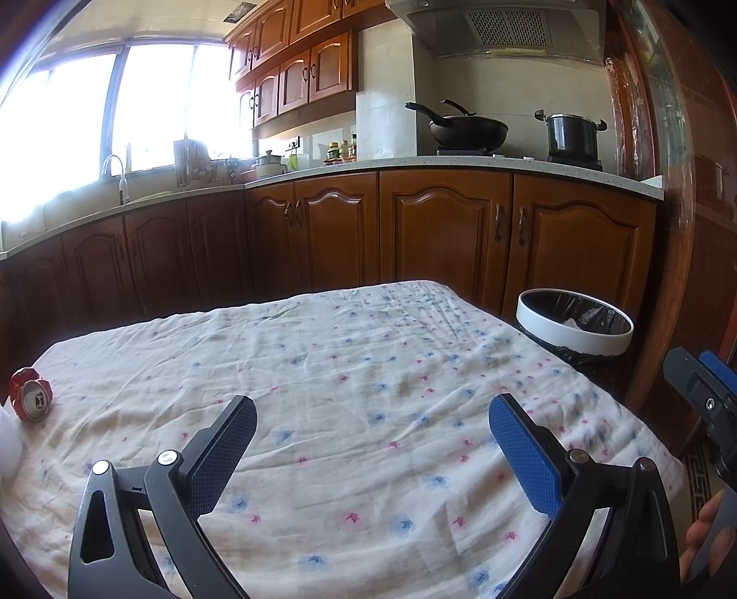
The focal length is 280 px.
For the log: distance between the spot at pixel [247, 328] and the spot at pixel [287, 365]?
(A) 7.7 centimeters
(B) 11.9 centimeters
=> B
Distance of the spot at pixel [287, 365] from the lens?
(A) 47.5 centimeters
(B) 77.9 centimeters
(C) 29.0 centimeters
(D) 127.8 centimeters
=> C
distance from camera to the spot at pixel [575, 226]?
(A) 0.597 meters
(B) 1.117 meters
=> A
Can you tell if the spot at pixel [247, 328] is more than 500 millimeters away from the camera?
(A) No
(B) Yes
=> A
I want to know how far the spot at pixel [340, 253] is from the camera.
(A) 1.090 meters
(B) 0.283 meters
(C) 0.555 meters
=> A
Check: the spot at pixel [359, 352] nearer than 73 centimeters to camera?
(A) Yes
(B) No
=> A
